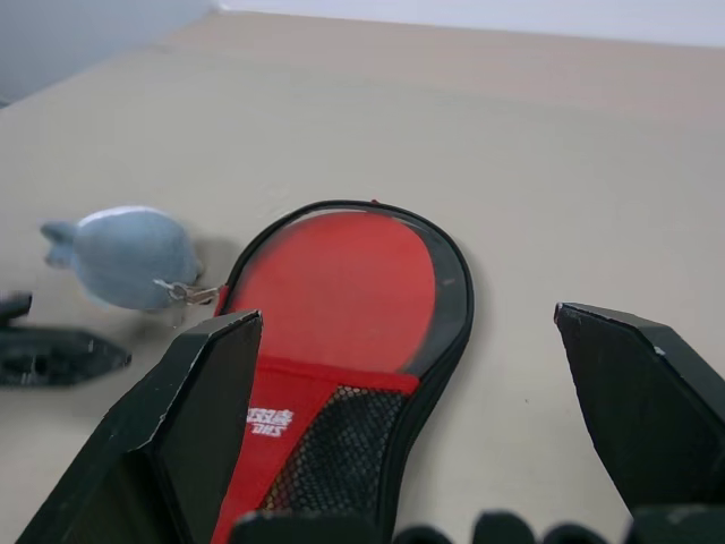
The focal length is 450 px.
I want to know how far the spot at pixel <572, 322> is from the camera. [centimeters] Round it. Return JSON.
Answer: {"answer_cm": 10}
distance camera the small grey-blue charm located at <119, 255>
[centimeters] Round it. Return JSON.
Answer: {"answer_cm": 29}
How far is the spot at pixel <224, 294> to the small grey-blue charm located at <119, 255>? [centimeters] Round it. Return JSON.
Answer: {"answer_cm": 7}
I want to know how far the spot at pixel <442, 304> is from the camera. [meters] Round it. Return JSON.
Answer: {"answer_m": 0.29}
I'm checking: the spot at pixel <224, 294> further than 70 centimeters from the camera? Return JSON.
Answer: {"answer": false}
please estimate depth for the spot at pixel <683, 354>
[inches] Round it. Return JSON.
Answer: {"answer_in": 3}
